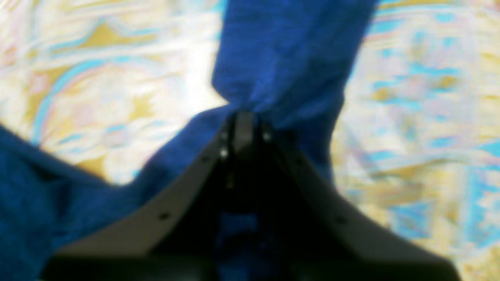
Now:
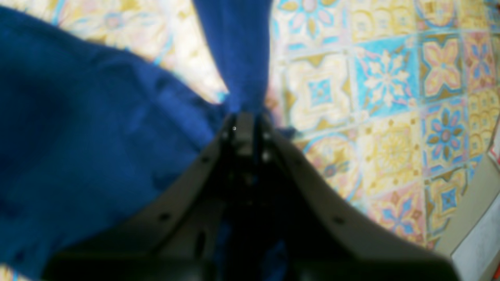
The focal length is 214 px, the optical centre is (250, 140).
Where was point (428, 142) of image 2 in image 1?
out of view
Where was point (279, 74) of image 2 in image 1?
hidden
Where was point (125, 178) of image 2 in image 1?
out of view
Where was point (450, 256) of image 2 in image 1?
out of view
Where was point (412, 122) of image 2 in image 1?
out of view
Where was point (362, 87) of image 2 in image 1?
[468, 210]
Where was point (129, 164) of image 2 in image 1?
out of view
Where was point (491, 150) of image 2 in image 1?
out of view
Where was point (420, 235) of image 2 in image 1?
out of view
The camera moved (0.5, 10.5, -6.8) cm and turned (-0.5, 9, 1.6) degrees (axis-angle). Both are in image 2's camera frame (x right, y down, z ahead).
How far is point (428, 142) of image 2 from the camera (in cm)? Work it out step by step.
In image 1: out of view, so can't triangulate
Depth ≈ 27.4 cm
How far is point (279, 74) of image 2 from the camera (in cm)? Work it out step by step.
In image 1: hidden, so can't triangulate
Depth ≈ 21.5 cm
